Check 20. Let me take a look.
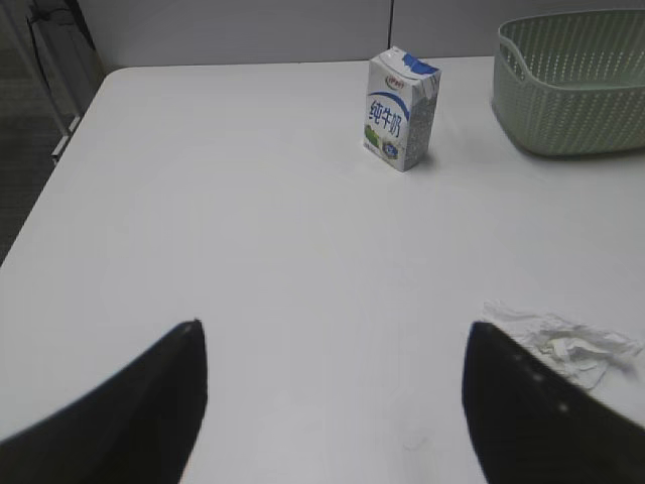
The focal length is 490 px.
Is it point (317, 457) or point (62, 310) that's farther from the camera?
point (62, 310)
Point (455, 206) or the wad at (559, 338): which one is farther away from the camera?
point (455, 206)
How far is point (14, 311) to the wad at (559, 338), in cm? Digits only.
43.2
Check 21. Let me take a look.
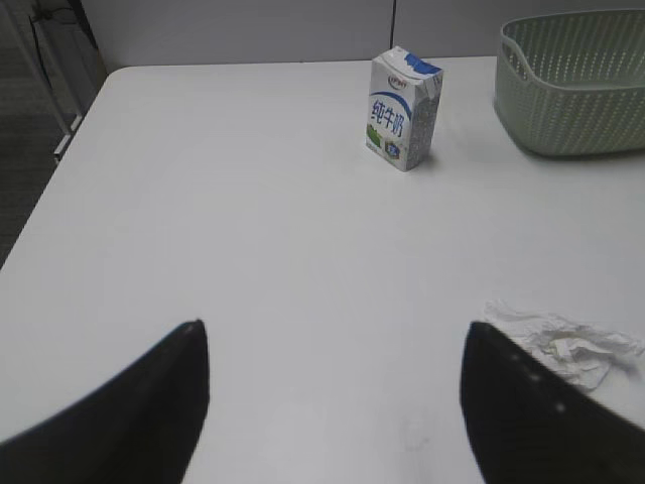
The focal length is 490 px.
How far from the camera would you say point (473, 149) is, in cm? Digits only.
54.6
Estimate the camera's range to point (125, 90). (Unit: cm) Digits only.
63.9
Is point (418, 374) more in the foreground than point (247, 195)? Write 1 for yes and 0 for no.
1
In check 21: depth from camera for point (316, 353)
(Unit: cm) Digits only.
38.0
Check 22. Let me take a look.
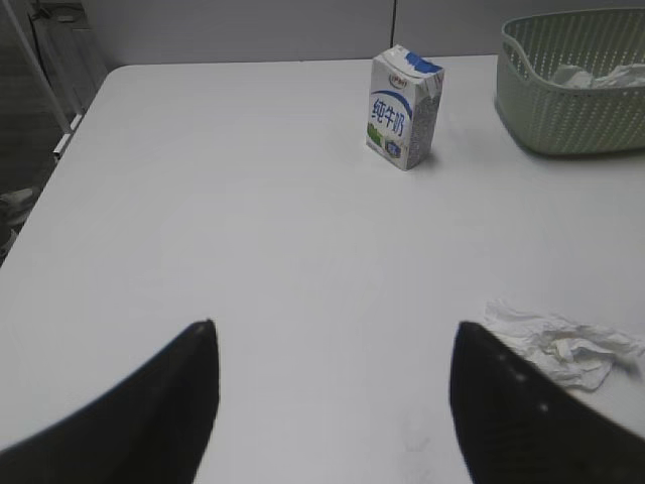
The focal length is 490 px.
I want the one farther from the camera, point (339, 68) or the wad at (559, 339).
point (339, 68)
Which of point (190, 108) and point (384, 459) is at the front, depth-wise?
point (384, 459)
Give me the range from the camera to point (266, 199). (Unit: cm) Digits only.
49.4
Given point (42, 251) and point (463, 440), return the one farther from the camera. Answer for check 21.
point (42, 251)
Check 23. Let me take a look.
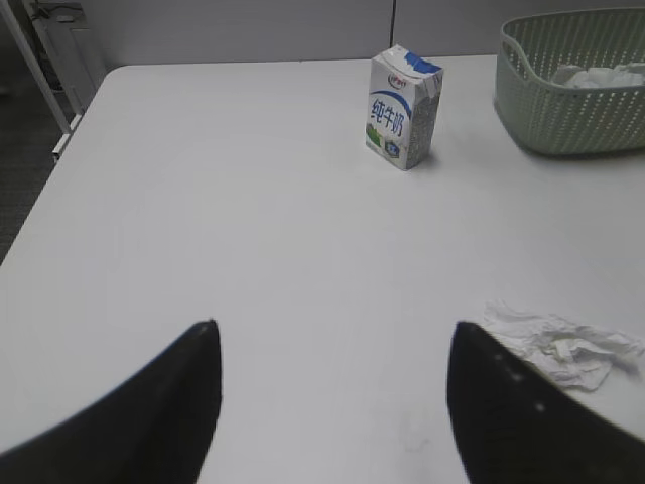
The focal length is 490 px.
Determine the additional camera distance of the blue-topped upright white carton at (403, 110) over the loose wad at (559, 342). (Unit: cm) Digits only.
10.9
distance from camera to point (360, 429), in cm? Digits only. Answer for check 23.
33.9
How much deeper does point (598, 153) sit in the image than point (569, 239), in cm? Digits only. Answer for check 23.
8.1
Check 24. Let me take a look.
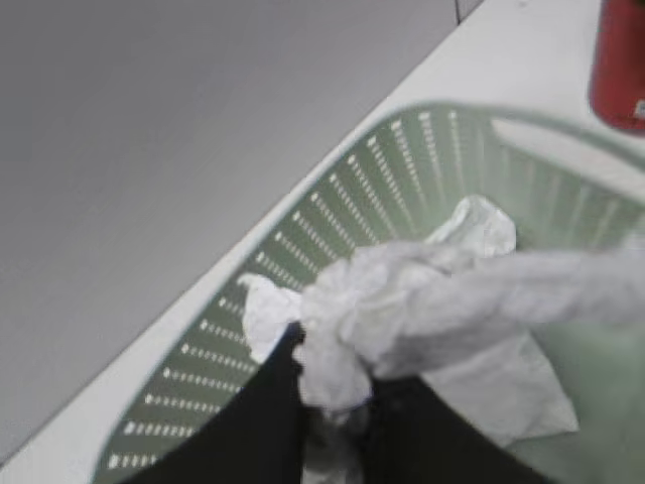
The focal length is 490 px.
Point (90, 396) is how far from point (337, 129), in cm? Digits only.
22.1
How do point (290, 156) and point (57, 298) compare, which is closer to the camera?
point (57, 298)
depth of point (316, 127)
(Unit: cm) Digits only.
31.2
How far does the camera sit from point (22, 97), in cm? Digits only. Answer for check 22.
188.4
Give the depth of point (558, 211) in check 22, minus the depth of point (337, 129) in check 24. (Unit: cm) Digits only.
15.0
